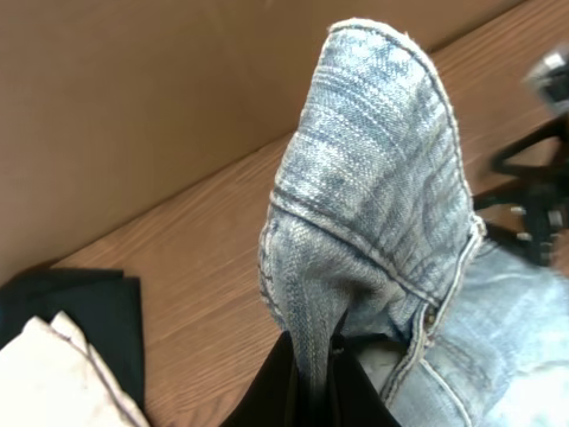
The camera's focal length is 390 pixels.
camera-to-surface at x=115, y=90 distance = 317 mm.
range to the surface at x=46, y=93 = 290 mm.
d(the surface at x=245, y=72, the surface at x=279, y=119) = 109 mm.
